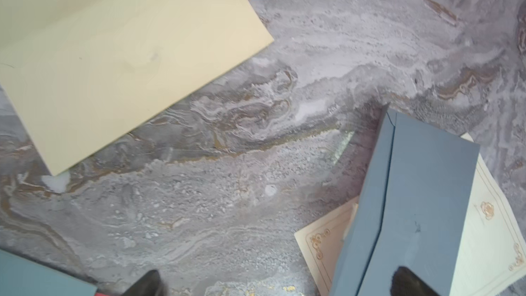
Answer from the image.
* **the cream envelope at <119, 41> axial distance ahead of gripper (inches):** 6.6
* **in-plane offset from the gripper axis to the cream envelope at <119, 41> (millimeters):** left: 144, up: 71
